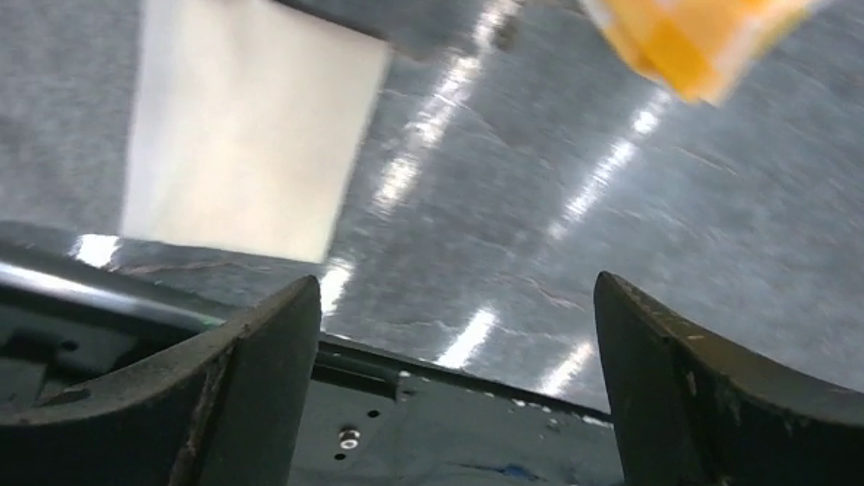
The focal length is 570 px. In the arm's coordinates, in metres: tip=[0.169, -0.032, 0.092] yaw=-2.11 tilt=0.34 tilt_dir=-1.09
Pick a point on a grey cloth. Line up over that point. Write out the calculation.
Grey cloth: pixel (64, 13)
Spot straight below the gripper: (417, 146)
Offset right in the image ≈ -0.098 m
Offset up in the image ≈ 0.059 m
Image right, in the arm's axes = (cos(yaw), sin(yaw)) = (cos(-2.11), sin(-2.11)) = (-0.513, -0.858)
Image up, in the arm's axes = (-sin(yaw), cos(yaw)) = (0.858, -0.513)
Move = offset right * image right + offset up * image up = -0.098 * (-0.513, -0.858) + 0.059 * (0.858, -0.513) = (0.101, 0.054) m
Target = tip + move = (0.169, -0.032) + (0.101, 0.054) = (0.270, 0.022) m
Distance to move = sqrt(0.101^2 + 0.054^2) = 0.115 m
Lined up to begin with (within 0.02 m)? 0.115 >= 0.02, so no
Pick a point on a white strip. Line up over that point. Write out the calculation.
White strip: pixel (258, 89)
Spot straight below the gripper: (417, 146)
Offset right in the image ≈ -0.052 m
Offset up in the image ≈ 0.031 m
Image right, in the arm's axes = (cos(yaw), sin(yaw)) = (cos(-2.11), sin(-2.11)) = (-0.513, -0.858)
Image up, in the arm's axes = (-sin(yaw), cos(yaw)) = (0.858, -0.513)
Move = offset right * image right + offset up * image up = -0.052 * (-0.513, -0.858) + 0.031 * (0.858, -0.513) = (0.053, 0.029) m
Target = tip + move = (0.169, -0.032) + (0.053, 0.029) = (0.222, -0.003) m
Distance to move = sqrt(0.053^2 + 0.029^2) = 0.060 m
Lined up to begin with (within 0.02 m)? 0.060 >= 0.02, so no
